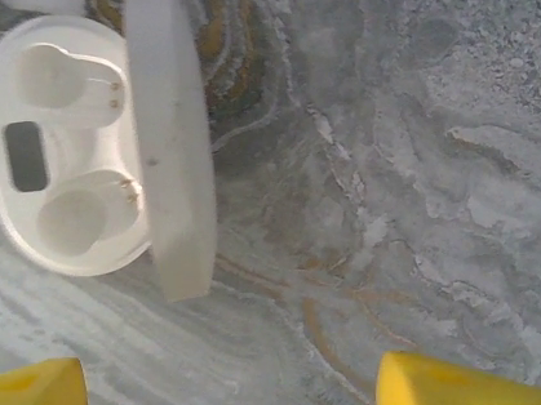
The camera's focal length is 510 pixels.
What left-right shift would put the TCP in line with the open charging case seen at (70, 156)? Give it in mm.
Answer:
36 millimeters left, roughly.
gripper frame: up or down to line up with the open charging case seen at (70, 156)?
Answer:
Go up.
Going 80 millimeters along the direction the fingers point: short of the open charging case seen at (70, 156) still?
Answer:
No.
